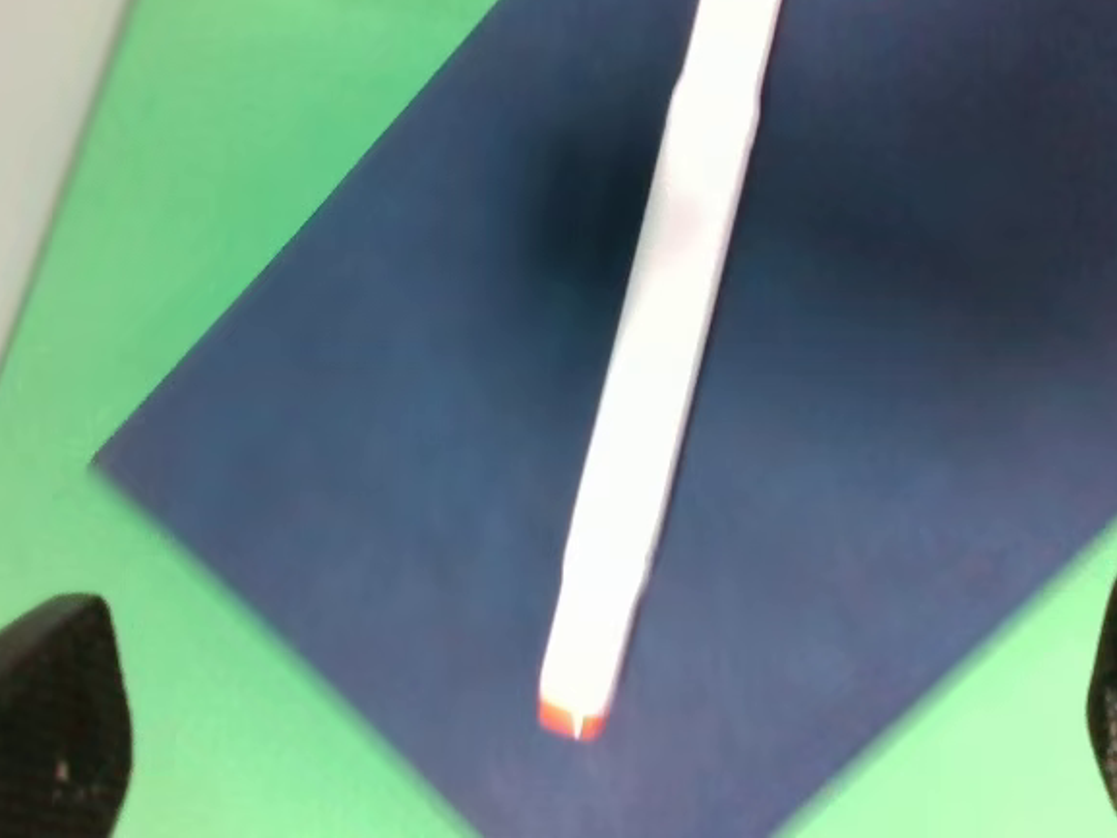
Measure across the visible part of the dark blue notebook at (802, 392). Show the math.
Real size ≈ 16.5 cm
Edges: (453, 57), (1022, 603)
Size in the image = √((1022 − 453)² + (603 − 57)²) = 789 px
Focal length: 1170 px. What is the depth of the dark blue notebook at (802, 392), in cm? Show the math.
Distance from the camera = focal length × real size / size in the image = 1170 × 16.5 / 789 = 24.5 cm
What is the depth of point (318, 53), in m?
0.27
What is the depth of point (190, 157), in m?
0.27
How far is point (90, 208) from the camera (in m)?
0.28
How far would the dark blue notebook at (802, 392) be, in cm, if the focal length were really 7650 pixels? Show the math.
Distance from the camera = focal length × real size / size in the image = 7650 × 16.5 / 789 = 160.0 cm
